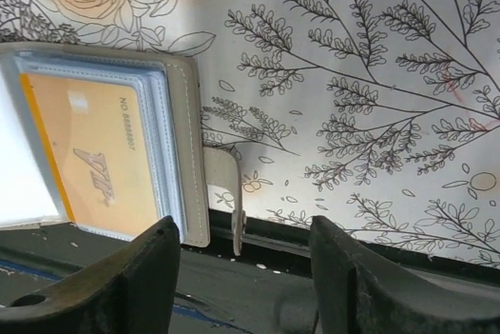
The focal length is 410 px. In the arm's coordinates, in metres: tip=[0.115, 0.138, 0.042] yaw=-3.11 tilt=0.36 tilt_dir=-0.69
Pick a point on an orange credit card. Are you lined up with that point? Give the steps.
Orange credit card: at (86, 115)
Spot straight below the gripper: (269, 163)
Gap right in the picture ≈ -0.079 m
Gap up in the picture ≈ 0.020 m
Picture right, in the arm's axes = (cos(yaw), sin(yaw)) = (cos(-3.11), sin(-3.11)) = (-1.000, -0.032)
Picture up, in the arm's axes = (-sin(yaw), cos(yaw)) = (0.032, -1.000)
Move = gap right × picture right + gap up × picture up = -0.079 × (-1.000, -0.032) + 0.020 × (0.032, -1.000) = (0.080, -0.017) m
New position = tip + move = (0.115, 0.138) + (0.080, -0.017) = (0.195, 0.121) m
Distance to move = √(0.080² + (-0.017)²) = 0.082 m
Lined up (within 0.02 m)? 0.082 ≥ 0.02, so no
